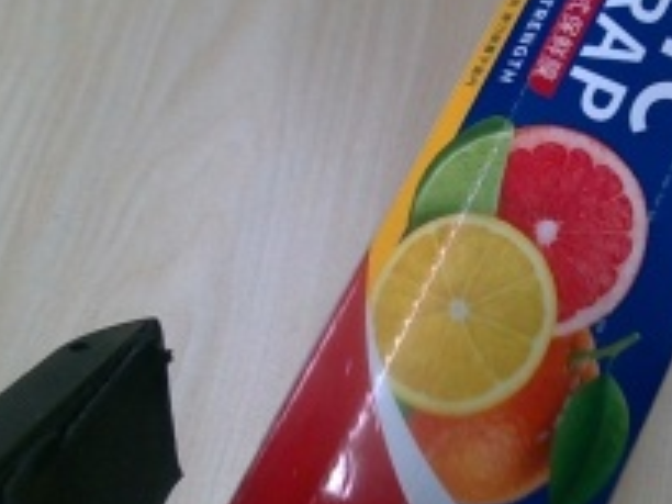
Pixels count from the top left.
Prompt: depth of the box @ (489, 317)
Response: ~4.2 in

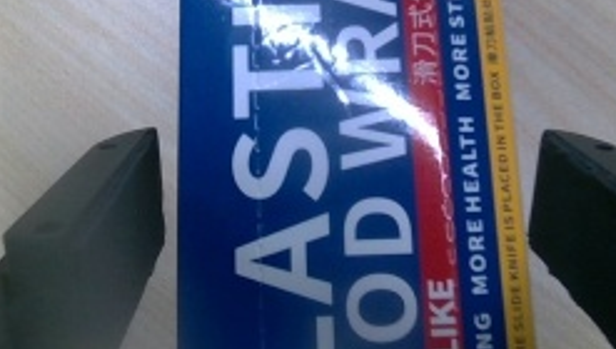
Prompt: depth of the surface at (390, 8)
Response: ~3.2 in

